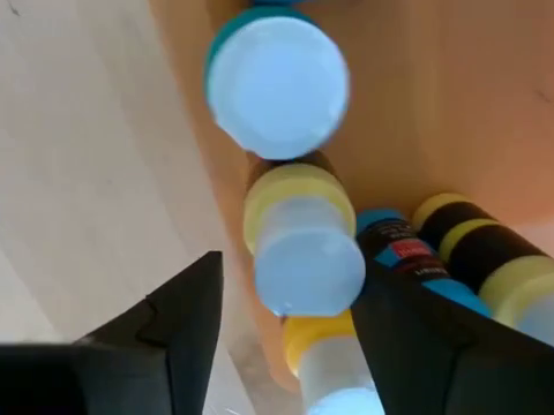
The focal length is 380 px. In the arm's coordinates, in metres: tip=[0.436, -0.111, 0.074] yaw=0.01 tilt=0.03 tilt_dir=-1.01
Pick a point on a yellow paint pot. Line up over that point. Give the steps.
Yellow paint pot: at (304, 249)
Going straight down, the gripper lands at: (289, 268)
Gap right in the picture ≈ 0.001 m
Gap up in the picture ≈ 0.017 m
Picture right, in the arm's axes = (cos(yaw), sin(yaw)) = (cos(0.01), sin(0.01)) = (1.000, 0.010)
Picture up, in the arm's axes = (-sin(yaw), cos(yaw)) = (-0.010, 1.000)
Move = gap right × picture right + gap up × picture up = 0.001 × (1.000, 0.010) + 0.017 × (-0.010, 1.000) = (0.001, 0.017) m
New position = tip + move = (0.436, -0.111) + (0.001, 0.017) = (0.437, -0.094) m
Distance to move = √(0.001² + 0.017²) = 0.017 m
Lined up before the move (within 0.02 m)? 0.017 < 0.02, so yes
